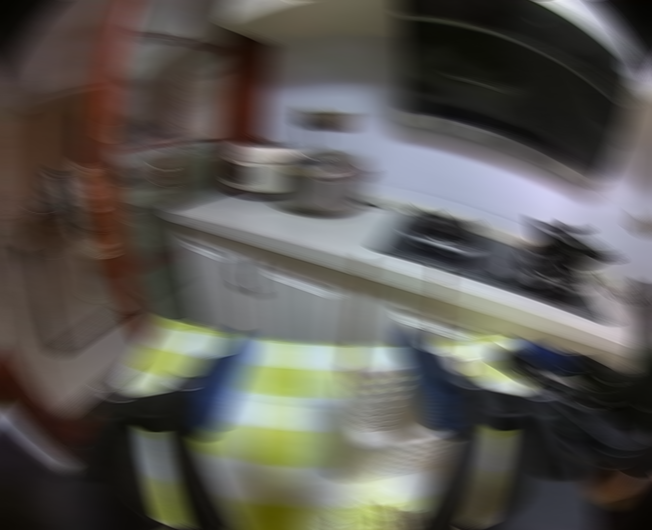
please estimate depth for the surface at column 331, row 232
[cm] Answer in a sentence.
The camera depth at the surface at column 331, row 232 is 70.5 centimetres.
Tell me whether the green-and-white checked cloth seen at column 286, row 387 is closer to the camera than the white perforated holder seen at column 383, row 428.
Nope
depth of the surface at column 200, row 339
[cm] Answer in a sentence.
The distance from the camera to the surface at column 200, row 339 is 41.6 centimetres.
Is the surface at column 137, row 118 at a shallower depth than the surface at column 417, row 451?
Nope
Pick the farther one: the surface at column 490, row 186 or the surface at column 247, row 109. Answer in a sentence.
Between the surface at column 490, row 186 and the surface at column 247, row 109, the object deeper in the scene is the surface at column 247, row 109.
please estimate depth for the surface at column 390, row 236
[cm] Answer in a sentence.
Along the camera's viewing axis, the surface at column 390, row 236 is 69.8 centimetres out.
